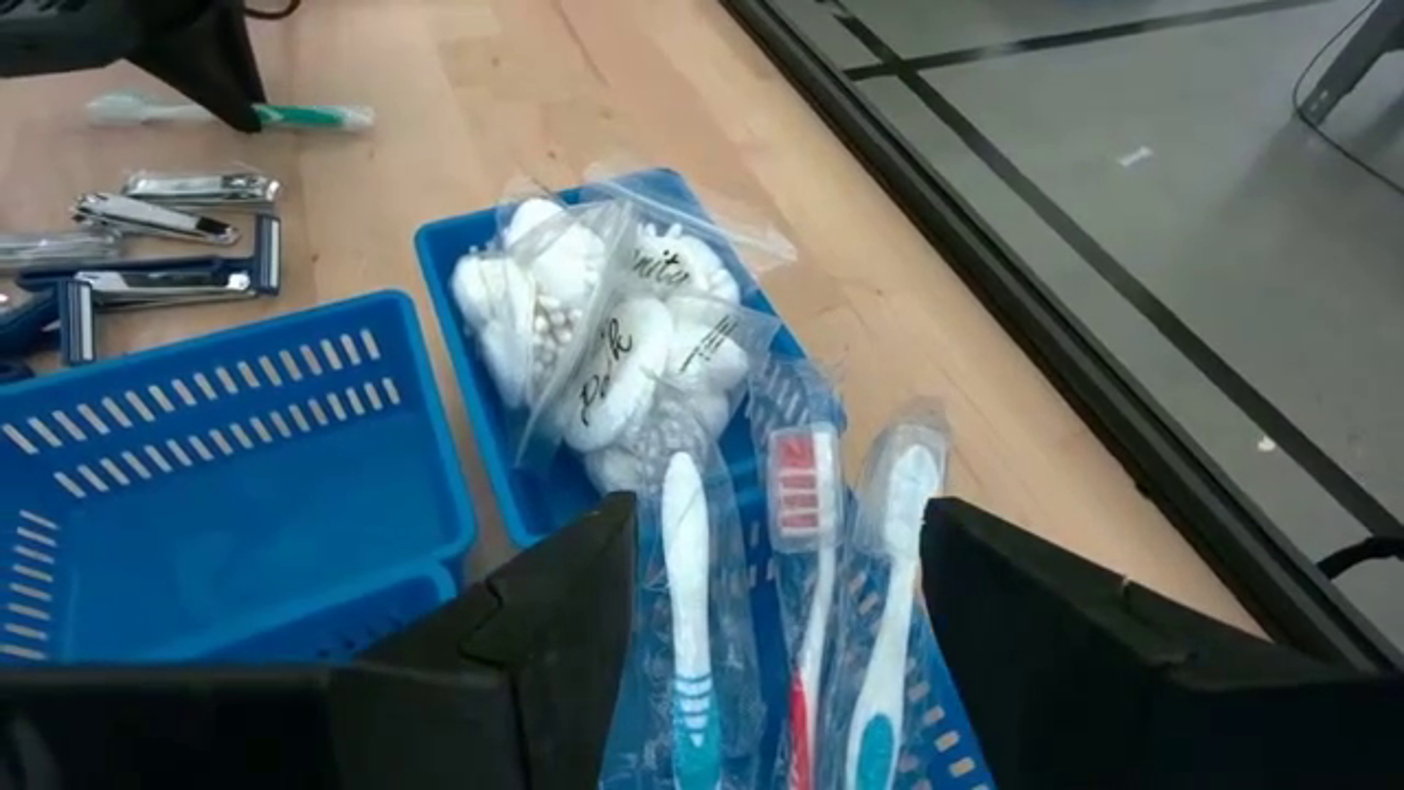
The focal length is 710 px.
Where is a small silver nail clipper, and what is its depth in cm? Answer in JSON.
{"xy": [119, 211], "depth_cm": 34.1}
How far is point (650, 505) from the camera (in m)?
0.209
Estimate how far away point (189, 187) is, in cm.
35.6
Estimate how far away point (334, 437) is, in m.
0.280
